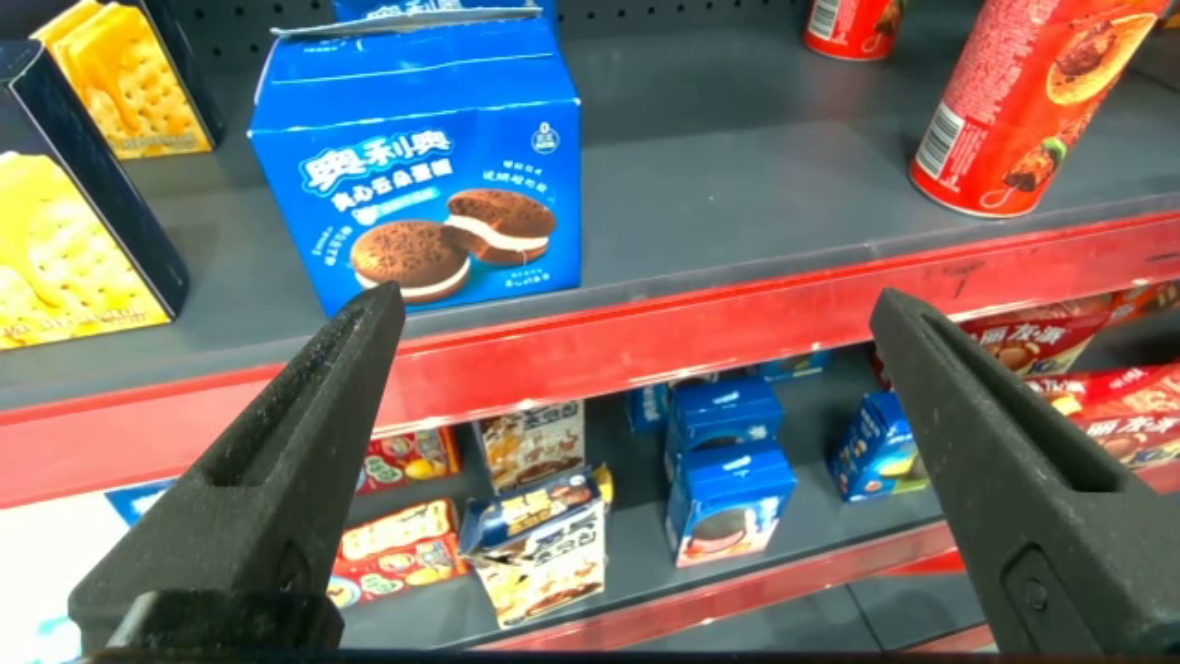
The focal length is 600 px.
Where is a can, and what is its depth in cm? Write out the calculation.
Pixel: (1051, 47)
Edges: (967, 46), (1086, 123)
Size in pixels = √((1086 - 967)² + (123 - 46)²) = 142 px
Physical size ≈ 6.6 cm
Distance from the camera = focal length · physical size / size in pixels = 600 · 6.6 / 142 = 27.9 cm
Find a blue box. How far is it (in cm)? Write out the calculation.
Pixel: (415, 131)
Edges: (270, 181), (579, 154)
Size in pixels = √((579 - 270)² + (181 - 154)²) = 310 px
Physical size ≈ 10.8 cm
Distance from the camera = focal length · physical size / size in pixels = 600 · 10.8 / 310 = 20.9 cm
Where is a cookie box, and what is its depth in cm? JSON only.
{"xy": [734, 480], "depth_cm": 52.7}
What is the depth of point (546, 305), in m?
0.27
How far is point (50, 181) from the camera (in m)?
0.21
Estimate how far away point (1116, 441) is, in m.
0.62
